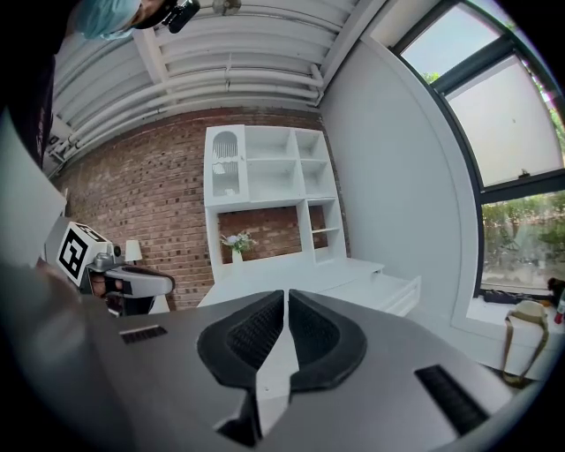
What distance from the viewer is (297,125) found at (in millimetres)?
1451

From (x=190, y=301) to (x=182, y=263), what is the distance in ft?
1.23

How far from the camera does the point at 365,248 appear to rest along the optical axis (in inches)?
46.62

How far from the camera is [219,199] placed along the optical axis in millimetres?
847

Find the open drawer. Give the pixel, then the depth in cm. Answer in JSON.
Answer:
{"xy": [392, 290], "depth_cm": 54.7}

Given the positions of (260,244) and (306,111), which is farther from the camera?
(306,111)

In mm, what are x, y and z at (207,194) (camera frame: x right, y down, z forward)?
(-527, -208, 832)

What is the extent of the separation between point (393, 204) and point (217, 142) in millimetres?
1442

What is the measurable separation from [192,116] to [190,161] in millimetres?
679

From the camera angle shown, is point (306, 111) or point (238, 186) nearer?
point (238, 186)

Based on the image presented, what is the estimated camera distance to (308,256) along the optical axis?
1.07m

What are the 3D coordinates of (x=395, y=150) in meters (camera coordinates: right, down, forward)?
(0.836, -0.555, 0.740)

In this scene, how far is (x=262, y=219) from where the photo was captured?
1242 mm

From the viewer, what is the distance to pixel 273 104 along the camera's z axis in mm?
1408

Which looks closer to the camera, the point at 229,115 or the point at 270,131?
the point at 270,131

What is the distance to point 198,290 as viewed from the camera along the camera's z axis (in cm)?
104.4

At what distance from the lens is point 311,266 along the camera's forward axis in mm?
996

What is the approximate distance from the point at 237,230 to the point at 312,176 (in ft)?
3.08
